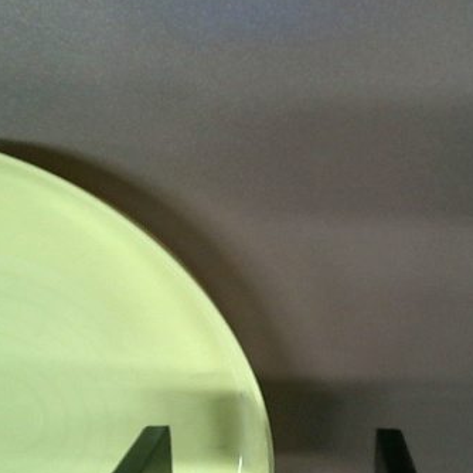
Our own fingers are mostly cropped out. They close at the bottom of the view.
The yellow plate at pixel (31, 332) sits on which side of the fingers, left or right?
Left.
How much up or down, in end-effector terms, separates the jaws' aim from the yellow plate?
3.7 cm up.
Determine the axial distance between the fingertips and the yellow plate.
0.6 cm.
